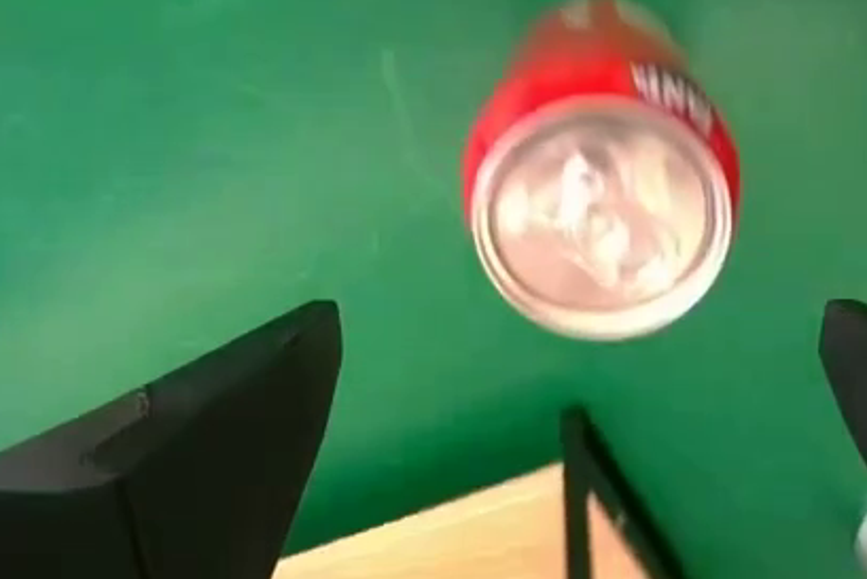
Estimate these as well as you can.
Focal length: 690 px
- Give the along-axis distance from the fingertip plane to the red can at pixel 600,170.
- 1.7 inches
